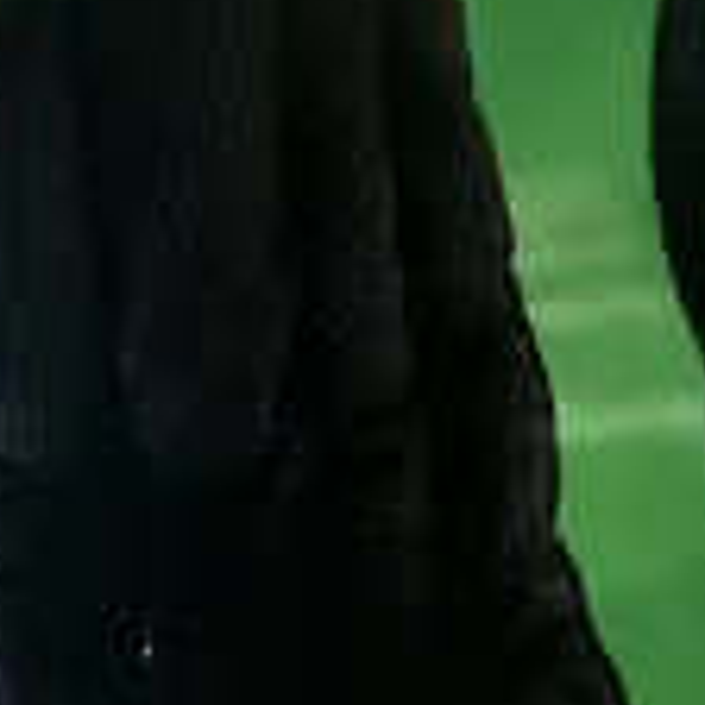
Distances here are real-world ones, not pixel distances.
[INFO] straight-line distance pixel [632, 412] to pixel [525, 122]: 0.305 m
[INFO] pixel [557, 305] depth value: 1.144 m
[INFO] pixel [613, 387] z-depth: 1.142 m
